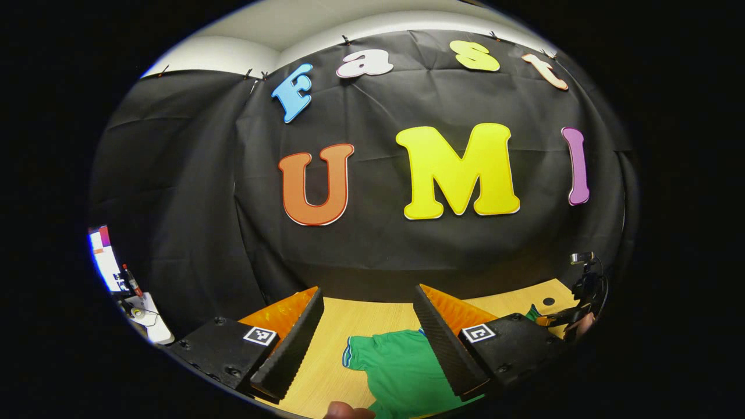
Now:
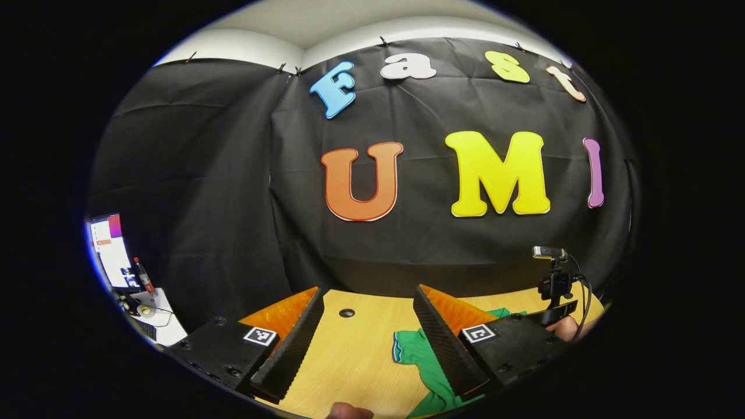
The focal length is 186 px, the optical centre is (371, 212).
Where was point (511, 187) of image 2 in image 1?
[472, 185]
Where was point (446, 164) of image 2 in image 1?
[398, 163]
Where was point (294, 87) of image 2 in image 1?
[259, 92]
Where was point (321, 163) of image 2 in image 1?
[278, 168]
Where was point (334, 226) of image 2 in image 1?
[292, 230]
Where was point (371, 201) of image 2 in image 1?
[324, 205]
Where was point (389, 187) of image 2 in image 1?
[340, 190]
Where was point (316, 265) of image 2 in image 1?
[281, 268]
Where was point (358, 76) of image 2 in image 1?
[316, 77]
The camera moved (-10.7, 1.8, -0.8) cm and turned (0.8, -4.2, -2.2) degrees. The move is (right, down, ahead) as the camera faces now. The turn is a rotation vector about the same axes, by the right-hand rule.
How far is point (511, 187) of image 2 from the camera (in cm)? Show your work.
Match in image 1: (472, 185)
Lens distortion: too large to triangulate
Depth: about 42.9 cm
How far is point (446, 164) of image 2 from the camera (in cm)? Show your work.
Match in image 1: (398, 163)
Lens distortion: too large to triangulate
Depth: about 50.3 cm
